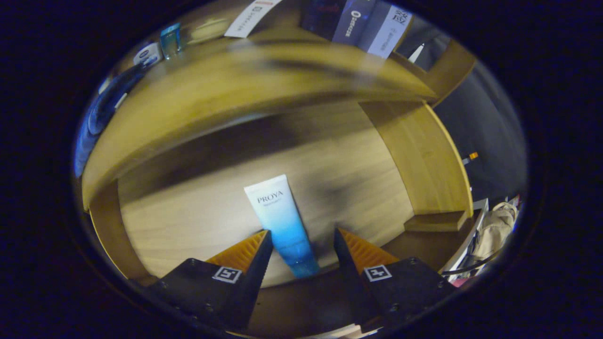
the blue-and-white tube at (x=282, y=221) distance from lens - 6 inches
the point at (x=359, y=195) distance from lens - 7 inches
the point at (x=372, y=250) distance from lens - 4 inches
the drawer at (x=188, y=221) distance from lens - 6 inches
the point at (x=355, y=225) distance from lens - 7 inches
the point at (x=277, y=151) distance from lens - 7 inches
